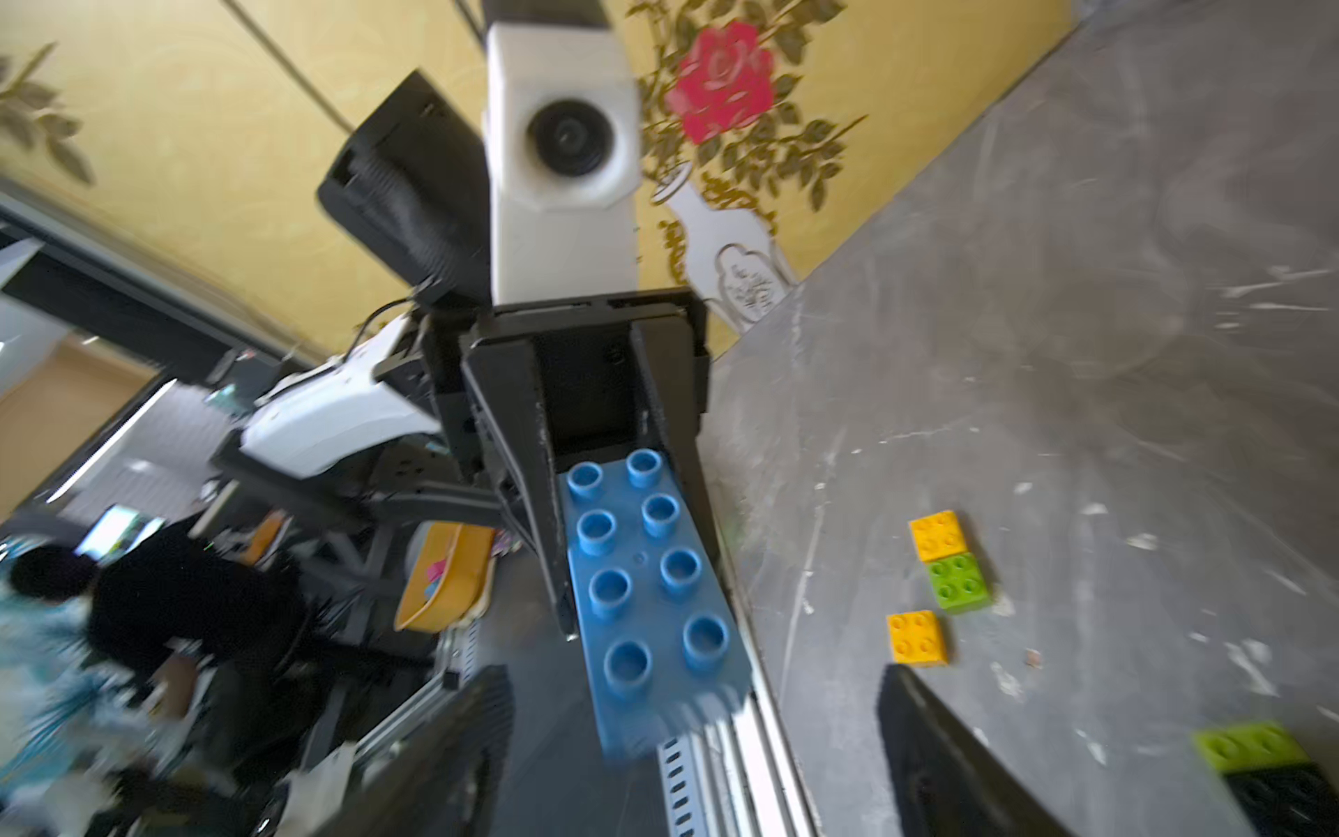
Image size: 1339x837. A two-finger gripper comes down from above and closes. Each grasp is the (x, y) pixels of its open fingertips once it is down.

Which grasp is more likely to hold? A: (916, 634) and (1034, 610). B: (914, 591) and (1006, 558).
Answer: B

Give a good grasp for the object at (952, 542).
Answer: [[915, 576], [991, 550]]

